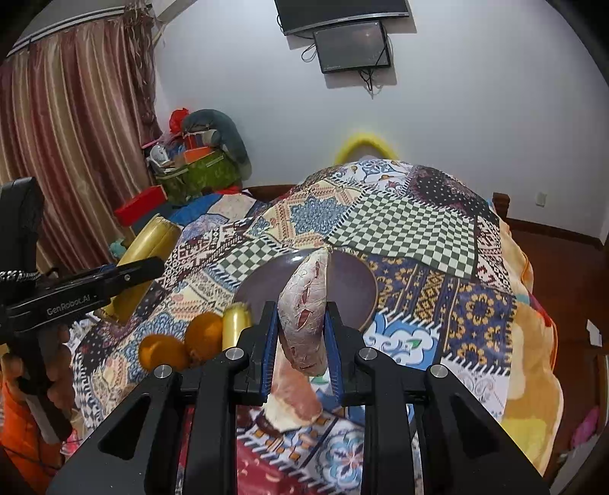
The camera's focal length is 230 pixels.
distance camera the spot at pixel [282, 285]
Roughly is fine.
0.34 meters

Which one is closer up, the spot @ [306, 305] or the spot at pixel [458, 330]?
the spot @ [306, 305]

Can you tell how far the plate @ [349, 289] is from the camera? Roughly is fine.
0.30 meters

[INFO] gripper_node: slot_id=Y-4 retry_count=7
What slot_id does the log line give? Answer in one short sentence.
The slot_id is Y-4.

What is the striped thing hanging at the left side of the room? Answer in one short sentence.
It is a curtain.

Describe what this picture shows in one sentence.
A black gripper holds a pale, oblong item over a dark round plate on a colourful patchwork-patterned cloth, with orange round objects and golden cylinders nearby, in a room with a striped curtain and a plain pale wall.

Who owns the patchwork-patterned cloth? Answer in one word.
Unknown

